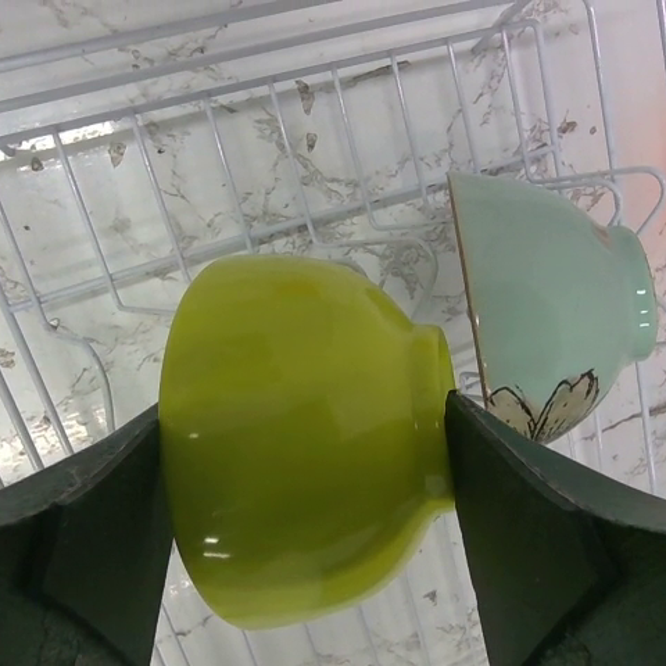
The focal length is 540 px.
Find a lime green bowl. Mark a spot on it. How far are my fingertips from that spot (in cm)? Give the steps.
Where the fingertips would meet: pixel (316, 410), depth ≈ 14.9 cm
Lime green bowl: pixel (303, 389), depth ≈ 12.5 cm
Forward = object depth - fingertip depth = 12.5 - 14.9 = -2.4 cm
Right of the fingertips ≈ -0.3 cm
Down from the fingertips ≈ -0.8 cm
Distance = sqrt(forward^2 + right^2 + down^2) = sqrt((-2.4)^2 + (-0.3)^2 + (-0.8)^2) = 2.5 cm
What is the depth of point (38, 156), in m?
0.232
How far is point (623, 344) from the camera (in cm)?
18.8
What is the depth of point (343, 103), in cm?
26.5
